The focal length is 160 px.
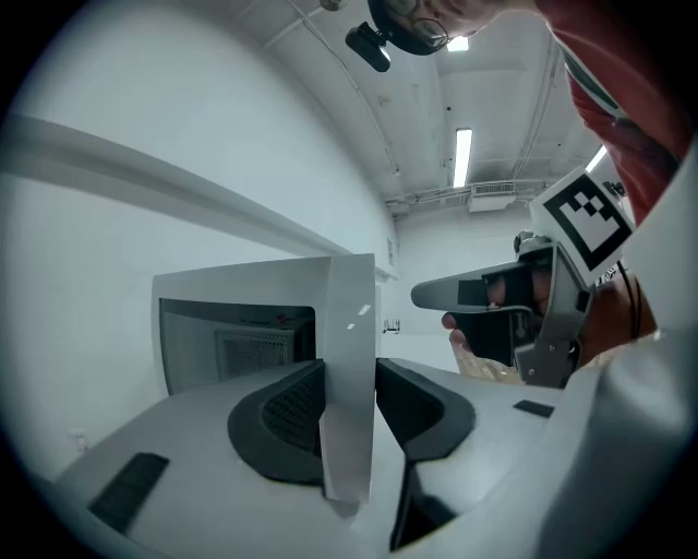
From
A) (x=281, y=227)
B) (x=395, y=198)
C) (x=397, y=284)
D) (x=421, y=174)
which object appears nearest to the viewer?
(x=281, y=227)

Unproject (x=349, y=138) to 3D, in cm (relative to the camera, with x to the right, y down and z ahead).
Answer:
(-2.0, -189.3, 183.0)

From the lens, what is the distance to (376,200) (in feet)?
9.25

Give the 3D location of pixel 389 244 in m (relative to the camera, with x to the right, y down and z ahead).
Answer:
(0.802, -0.711, 3.311)

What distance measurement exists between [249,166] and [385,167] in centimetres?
235.5

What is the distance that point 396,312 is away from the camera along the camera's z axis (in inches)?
141.07

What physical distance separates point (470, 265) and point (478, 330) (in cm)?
395.0

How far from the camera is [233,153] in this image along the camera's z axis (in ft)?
2.04

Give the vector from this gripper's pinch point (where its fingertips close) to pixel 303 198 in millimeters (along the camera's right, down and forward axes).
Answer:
(-353, -641, 1002)

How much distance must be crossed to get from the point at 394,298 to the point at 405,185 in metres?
2.44

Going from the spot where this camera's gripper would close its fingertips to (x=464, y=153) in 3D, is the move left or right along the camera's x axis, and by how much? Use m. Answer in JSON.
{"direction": "right", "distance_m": 1.492}

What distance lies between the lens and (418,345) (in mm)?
839

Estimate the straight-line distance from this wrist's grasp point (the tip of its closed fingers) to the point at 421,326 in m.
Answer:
3.97

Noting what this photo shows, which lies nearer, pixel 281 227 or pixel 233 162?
pixel 233 162

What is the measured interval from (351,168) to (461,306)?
234.5 cm

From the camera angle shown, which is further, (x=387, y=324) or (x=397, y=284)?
(x=397, y=284)

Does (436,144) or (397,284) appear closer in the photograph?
(436,144)

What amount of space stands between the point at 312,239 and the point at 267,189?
556 mm

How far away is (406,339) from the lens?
90.3 centimetres

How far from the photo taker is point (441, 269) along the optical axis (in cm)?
348.5

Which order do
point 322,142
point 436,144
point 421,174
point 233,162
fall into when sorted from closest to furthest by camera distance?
point 233,162
point 322,142
point 436,144
point 421,174

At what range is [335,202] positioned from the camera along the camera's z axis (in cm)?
150.9

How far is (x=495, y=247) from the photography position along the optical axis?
114.51 inches

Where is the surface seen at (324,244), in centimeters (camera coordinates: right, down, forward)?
(-23.7, -30.8, 144.4)

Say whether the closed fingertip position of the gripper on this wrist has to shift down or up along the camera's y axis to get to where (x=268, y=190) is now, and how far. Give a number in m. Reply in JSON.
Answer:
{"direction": "up", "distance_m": 0.565}

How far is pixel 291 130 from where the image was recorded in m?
0.99

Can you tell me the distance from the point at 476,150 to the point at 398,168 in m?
1.44
